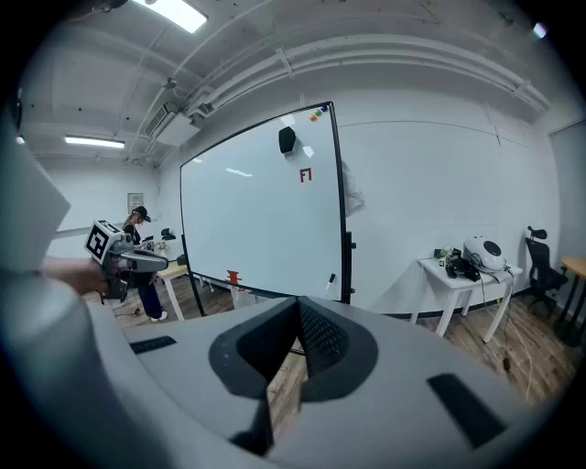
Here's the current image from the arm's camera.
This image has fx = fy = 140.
<question>Distance, the spot at pixel (258,127) to the spot at pixel (190,290) in m?</question>
<answer>roughly 3.17 m</answer>
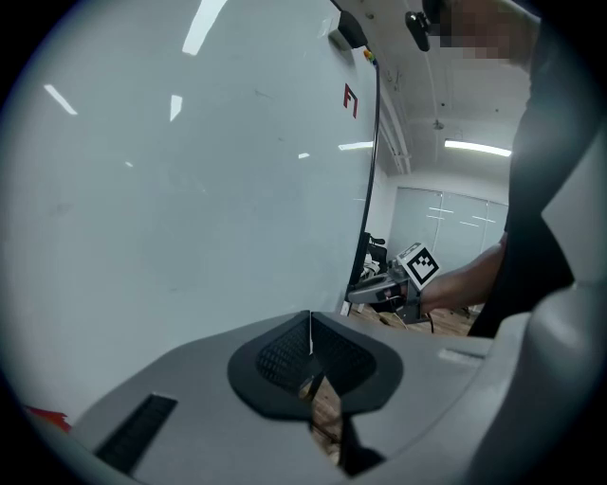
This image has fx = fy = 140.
<question>Distance, the spot at pixel (358,239) to the spot at pixel (384,178) in m?</question>
<answer>roughly 3.53 m</answer>
